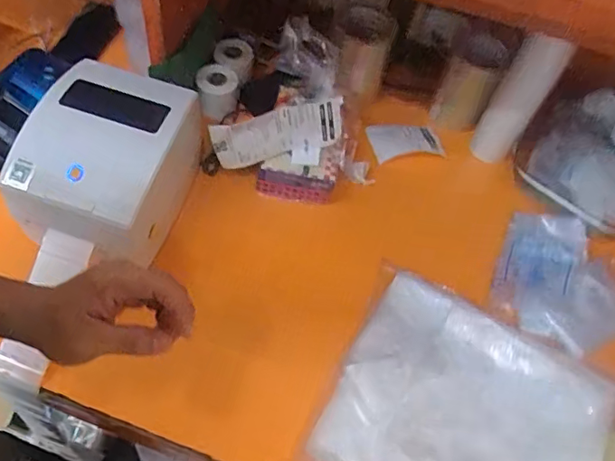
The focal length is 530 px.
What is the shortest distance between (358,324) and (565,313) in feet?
0.883

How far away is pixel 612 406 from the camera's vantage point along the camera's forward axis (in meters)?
0.660

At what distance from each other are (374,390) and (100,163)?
43.4 centimetres

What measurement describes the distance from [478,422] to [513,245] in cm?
26.4

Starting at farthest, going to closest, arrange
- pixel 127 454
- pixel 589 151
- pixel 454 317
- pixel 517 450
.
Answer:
1. pixel 127 454
2. pixel 589 151
3. pixel 454 317
4. pixel 517 450

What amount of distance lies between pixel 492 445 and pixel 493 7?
0.475 metres

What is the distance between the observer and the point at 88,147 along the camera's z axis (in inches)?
25.10

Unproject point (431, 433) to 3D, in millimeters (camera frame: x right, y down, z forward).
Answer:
(142, 233, 616)

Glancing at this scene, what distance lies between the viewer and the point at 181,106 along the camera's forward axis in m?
0.656

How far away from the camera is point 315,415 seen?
61.2 cm

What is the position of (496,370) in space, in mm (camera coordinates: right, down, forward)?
(235, 174, 673)

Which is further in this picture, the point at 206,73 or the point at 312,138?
the point at 206,73

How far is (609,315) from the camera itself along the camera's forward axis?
0.723 metres

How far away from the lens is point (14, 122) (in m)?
0.736

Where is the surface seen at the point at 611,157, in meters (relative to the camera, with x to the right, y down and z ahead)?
(0.450, -0.108, 0.814)

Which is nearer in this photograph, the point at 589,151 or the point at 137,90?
the point at 137,90

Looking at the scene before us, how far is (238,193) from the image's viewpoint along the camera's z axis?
2.591 feet

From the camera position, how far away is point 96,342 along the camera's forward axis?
1.243 feet

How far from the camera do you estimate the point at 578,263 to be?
0.754 meters

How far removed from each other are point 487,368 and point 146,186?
0.483m

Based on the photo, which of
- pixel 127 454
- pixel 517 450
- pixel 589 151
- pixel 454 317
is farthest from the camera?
pixel 127 454

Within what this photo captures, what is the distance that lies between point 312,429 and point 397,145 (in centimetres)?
50.7

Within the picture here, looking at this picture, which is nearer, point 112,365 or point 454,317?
point 112,365
